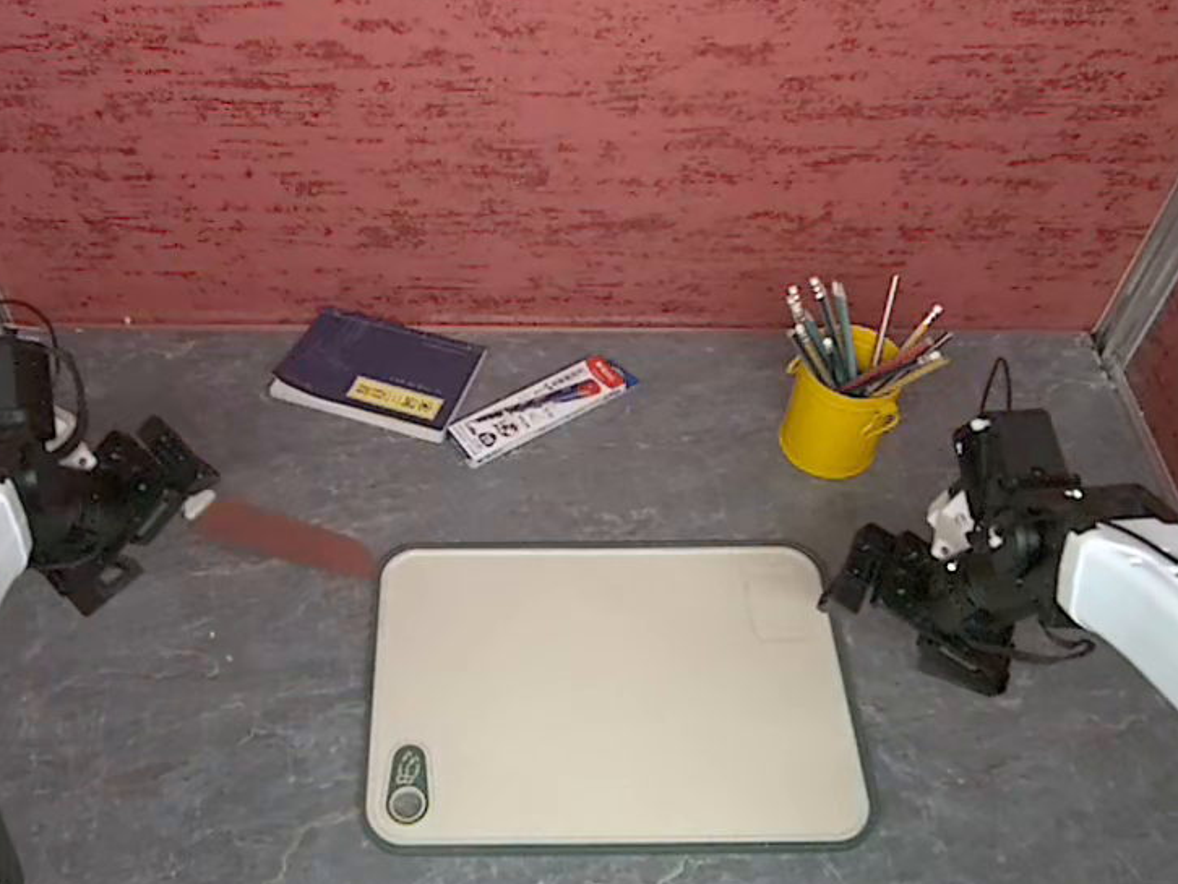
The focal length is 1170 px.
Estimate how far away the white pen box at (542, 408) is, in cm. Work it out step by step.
True span ≈ 18.8 cm
Endpoints: (461, 448), (624, 367)
Span in the image = √((624 − 461)² + (448 − 367)²) = 182 px
Distance = focal length × true span / span in the image = 1170 × 18.8 / 182 = 120.9 cm
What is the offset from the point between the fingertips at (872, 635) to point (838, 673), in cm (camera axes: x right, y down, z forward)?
-1.0, 4.2, 5.8
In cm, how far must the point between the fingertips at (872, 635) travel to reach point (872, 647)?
9.0
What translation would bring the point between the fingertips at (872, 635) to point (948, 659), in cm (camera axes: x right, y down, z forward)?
2.5, 0.2, -9.1
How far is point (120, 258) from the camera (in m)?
1.202
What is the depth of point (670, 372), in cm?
121.3
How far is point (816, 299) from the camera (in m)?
1.062
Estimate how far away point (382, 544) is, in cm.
107.0
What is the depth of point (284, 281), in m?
1.225
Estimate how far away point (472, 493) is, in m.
1.107
